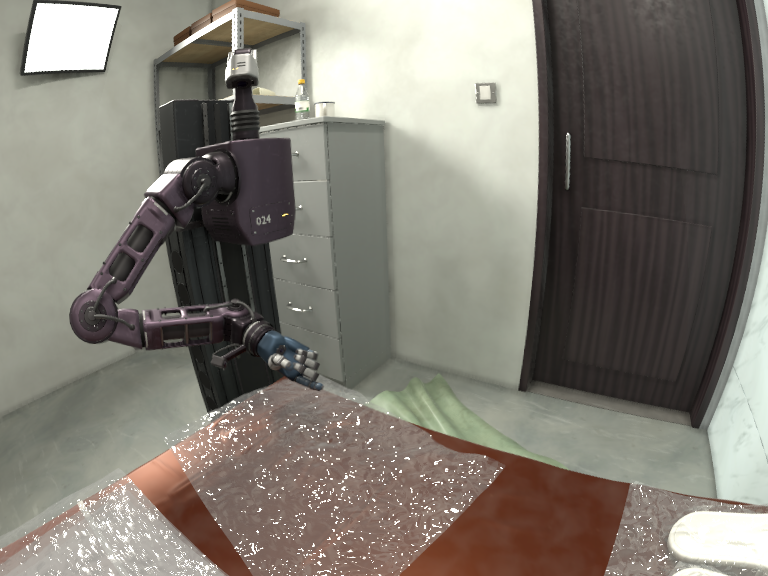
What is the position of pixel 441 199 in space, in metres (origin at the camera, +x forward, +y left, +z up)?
(1.627, -0.247, 0.381)

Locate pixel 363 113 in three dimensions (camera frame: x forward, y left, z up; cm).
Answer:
(169.4, 9.6, 81.9)

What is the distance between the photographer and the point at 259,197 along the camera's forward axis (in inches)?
29.73

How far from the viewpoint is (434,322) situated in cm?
184.1

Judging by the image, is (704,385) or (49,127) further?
(49,127)

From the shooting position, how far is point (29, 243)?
143.6 cm

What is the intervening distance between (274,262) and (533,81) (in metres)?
1.340

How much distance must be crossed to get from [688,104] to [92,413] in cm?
294.5

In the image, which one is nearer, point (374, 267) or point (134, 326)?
point (134, 326)

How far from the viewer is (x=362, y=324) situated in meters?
1.772

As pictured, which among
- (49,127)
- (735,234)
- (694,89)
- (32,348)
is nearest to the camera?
(694,89)

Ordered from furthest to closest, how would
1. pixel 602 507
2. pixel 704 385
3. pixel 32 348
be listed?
pixel 32 348
pixel 704 385
pixel 602 507

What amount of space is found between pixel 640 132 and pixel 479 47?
71.2 centimetres

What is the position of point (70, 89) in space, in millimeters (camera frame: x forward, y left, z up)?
(1435, 1718, 1088)

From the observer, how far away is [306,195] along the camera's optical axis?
4.885 ft

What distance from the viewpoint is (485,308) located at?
1.671m

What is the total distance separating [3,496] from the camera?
34.15 inches

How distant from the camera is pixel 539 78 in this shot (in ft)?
4.039

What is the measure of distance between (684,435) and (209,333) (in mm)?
1775

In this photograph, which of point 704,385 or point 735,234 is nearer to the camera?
point 735,234

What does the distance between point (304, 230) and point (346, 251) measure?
0.194 m

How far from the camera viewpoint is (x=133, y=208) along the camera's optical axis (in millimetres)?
1964

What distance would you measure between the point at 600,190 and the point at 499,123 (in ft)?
1.574
